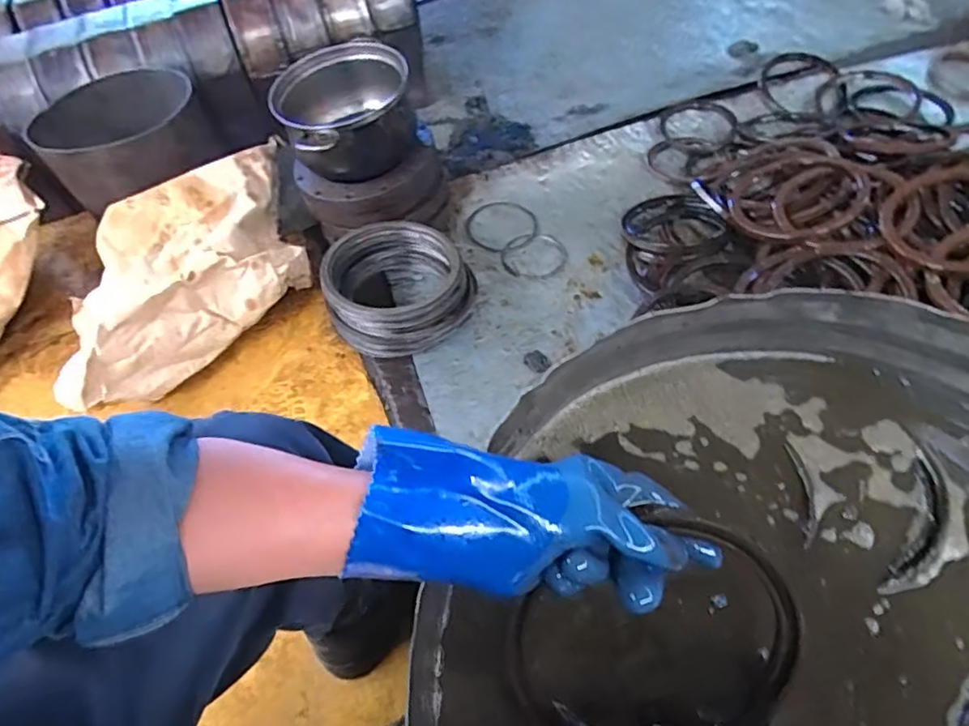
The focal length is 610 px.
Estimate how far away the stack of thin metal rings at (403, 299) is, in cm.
95.0
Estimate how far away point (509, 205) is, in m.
1.11
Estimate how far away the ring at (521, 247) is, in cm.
106.4
